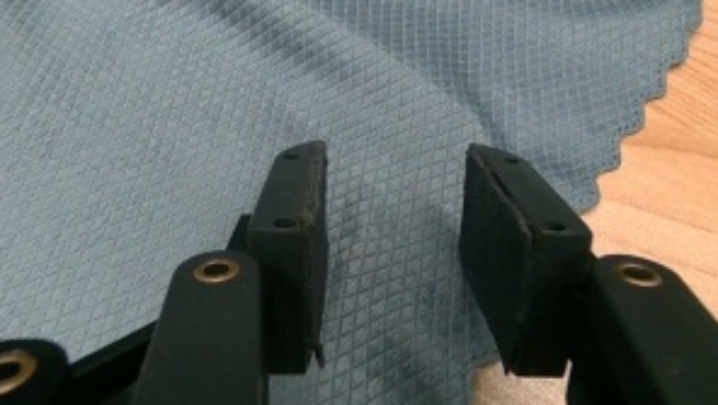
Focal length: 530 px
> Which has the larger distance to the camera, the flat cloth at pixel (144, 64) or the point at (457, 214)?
the flat cloth at pixel (144, 64)
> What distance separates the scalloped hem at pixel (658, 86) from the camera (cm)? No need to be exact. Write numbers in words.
thirteen centimetres
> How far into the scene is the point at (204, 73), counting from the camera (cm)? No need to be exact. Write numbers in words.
thirteen centimetres
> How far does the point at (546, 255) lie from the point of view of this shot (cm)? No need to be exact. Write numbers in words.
seven centimetres
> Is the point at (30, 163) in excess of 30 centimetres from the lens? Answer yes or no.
no
